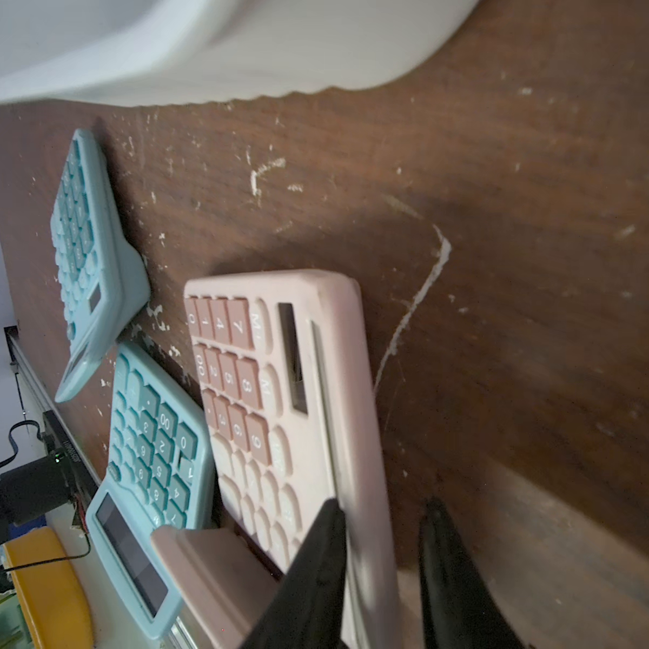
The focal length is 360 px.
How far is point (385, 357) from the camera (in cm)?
12.4
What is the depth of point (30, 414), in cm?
62.7
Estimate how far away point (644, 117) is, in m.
0.07
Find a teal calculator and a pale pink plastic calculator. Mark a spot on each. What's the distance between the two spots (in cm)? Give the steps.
Teal calculator: at (157, 485), depth ~ 22.8 cm
Pale pink plastic calculator: at (276, 328), depth ~ 12.2 cm
Gap in the image plane ~ 14.1 cm
Depth gap = 22.8 - 12.2 = 10.6 cm
Total distance = sqrt(gap in the image plane**2 + depth gap**2) = sqrt(14.1**2 + 10.6**2) = 17.6 cm
